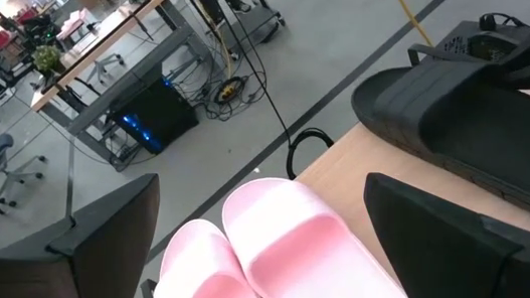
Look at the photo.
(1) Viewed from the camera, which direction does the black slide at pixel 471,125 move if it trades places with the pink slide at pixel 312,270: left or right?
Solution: Left.
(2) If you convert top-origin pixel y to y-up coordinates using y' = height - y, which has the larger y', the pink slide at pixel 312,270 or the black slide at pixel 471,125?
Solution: The black slide.
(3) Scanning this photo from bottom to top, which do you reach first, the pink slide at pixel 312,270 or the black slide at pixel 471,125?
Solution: The pink slide.
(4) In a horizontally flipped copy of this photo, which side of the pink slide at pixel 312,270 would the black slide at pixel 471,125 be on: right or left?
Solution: Left.
